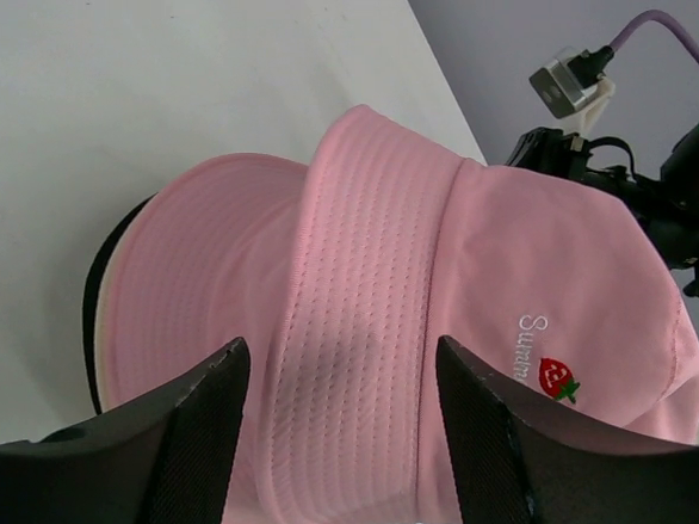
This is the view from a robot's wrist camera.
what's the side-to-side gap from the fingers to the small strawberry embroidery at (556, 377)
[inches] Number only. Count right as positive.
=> +3.1
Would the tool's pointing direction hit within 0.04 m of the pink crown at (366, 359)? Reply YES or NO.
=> YES
